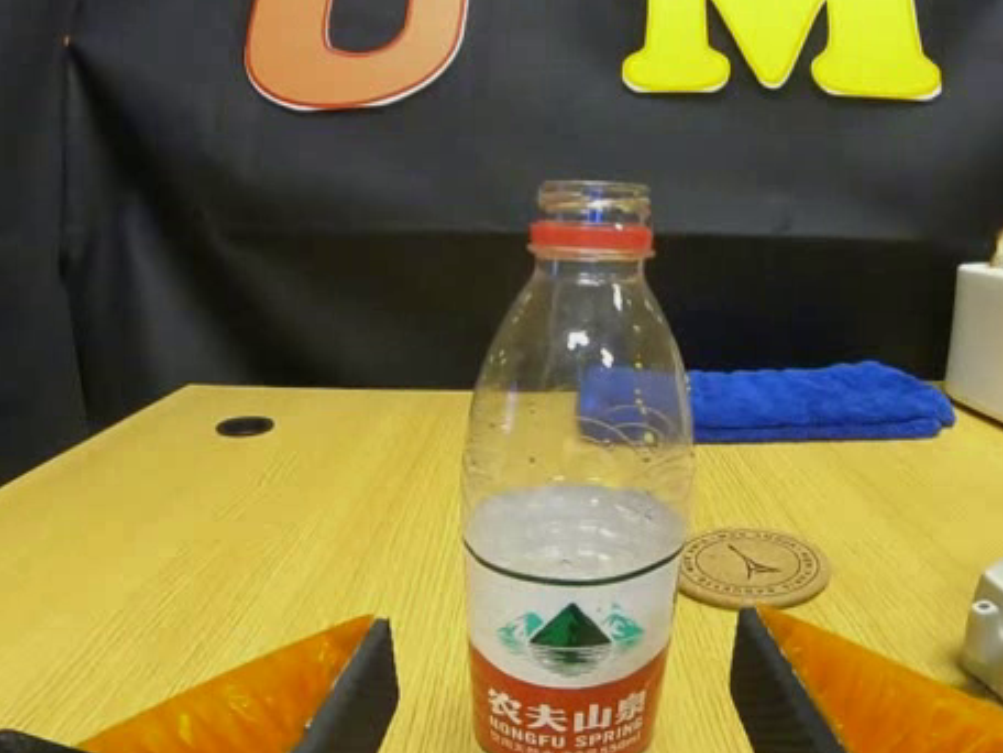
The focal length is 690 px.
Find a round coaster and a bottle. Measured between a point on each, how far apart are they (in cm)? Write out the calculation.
Round coaster: at (751, 566), depth ≈ 34.0 cm
Bottle: at (575, 441), depth ≈ 15.8 cm
Difference in the image plane ≈ 14.4 cm
Depth difference = 34.0 − 15.8 = 18.2 cm
Total distance = √(difference in the image plane² + depth difference²) = √(14.4² + 18.2²) = 23.2 cm
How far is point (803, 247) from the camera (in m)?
0.667
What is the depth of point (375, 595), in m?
0.308
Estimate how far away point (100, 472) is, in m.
0.422
